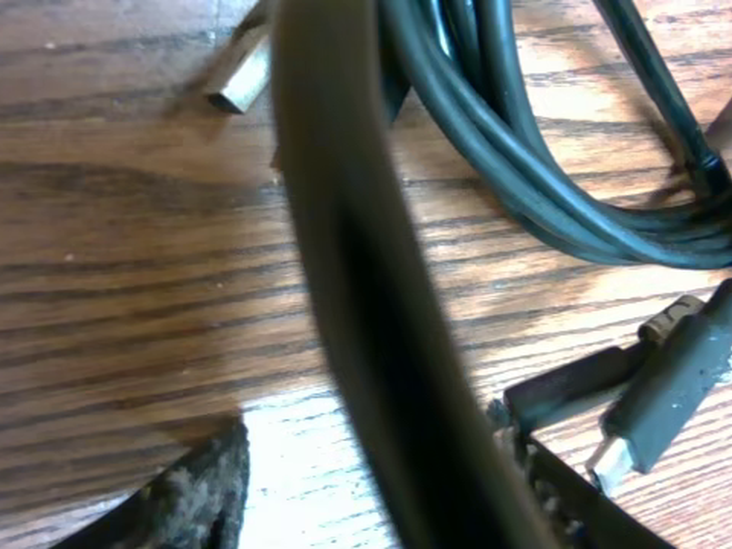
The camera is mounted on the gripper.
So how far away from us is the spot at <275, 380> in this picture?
By my estimate, the spot at <275, 380> is 9.6 cm from the camera.

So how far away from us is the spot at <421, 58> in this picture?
By my estimate, the spot at <421, 58> is 7.8 cm from the camera.

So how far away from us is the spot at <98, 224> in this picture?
By my estimate, the spot at <98, 224> is 8.0 cm from the camera.

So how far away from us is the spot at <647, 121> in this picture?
By my estimate, the spot at <647, 121> is 10.6 cm from the camera.

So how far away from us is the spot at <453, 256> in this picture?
By my estimate, the spot at <453, 256> is 10.0 cm from the camera.

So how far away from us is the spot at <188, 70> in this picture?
By my estimate, the spot at <188, 70> is 7.8 cm from the camera.

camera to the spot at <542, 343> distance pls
By my estimate, the spot at <542, 343> is 11.4 cm from the camera.

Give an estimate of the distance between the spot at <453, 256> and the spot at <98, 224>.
The segment joining the spot at <453, 256> and the spot at <98, 224> has a length of 6.4 cm.

